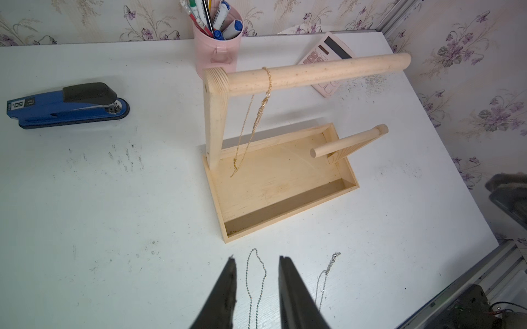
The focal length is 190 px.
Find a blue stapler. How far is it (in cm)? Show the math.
Location: (83, 103)
Edge pixels: (65, 87), (69, 124)
Span in the image = sqrt((69 - 65)^2 + (124 - 87)^2) = 37 px
Physical span ≈ 6.0 cm
Distance = focal length * physical span / span in the image = 190 * 6.0 / 37 = 30.8 cm
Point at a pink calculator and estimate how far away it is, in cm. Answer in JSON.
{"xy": [330, 49], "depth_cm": 51.0}
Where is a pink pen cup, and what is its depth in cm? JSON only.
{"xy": [216, 53], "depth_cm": 33.4}
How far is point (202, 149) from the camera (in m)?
0.373
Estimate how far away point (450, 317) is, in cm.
39.6
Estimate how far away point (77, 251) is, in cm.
28.1
